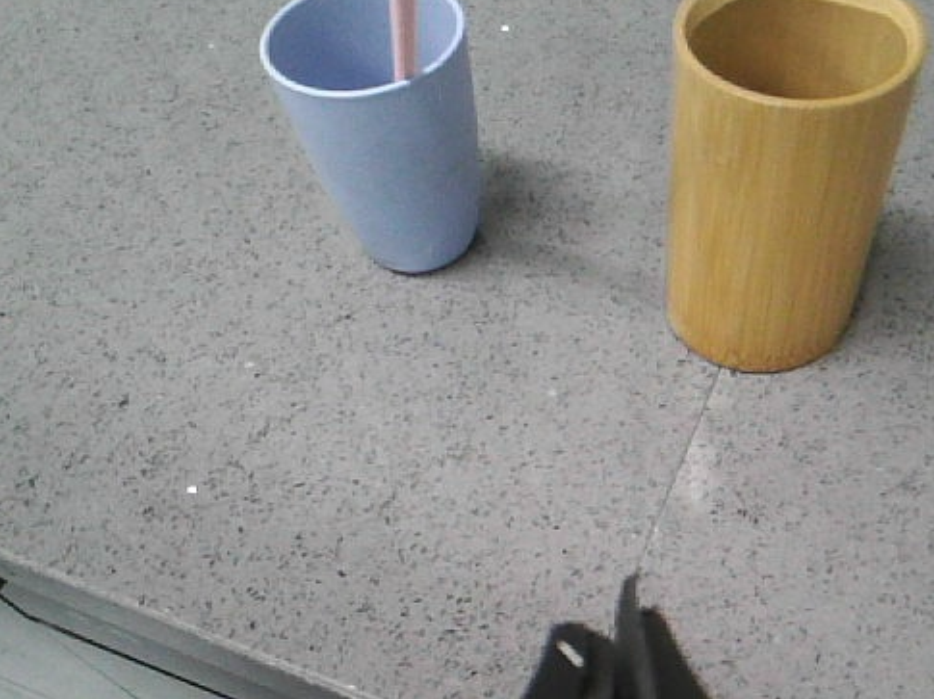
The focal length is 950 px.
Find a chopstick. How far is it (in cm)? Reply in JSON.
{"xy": [401, 29], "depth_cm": 34.3}
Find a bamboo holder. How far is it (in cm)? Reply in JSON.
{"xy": [792, 174], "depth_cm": 30.9}
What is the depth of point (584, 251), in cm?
44.2
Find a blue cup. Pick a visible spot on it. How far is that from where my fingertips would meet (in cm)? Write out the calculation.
Where the fingertips would meet: pixel (617, 692), depth: about 11.7 cm
Blue cup: pixel (376, 126), depth: about 35.3 cm
Forward = object depth - fingertip depth = 35.3 - 11.7 = 23.6 cm
Right of the fingertips: about -8.3 cm
Down from the fingertips: about -14.5 cm
Straight-line distance = sqrt(forward^2 + right^2 + down^2) = sqrt(23.6^2 + (-8.3)^2 + (-14.5)^2) = 28.9 cm
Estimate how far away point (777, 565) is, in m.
0.346
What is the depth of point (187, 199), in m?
0.476
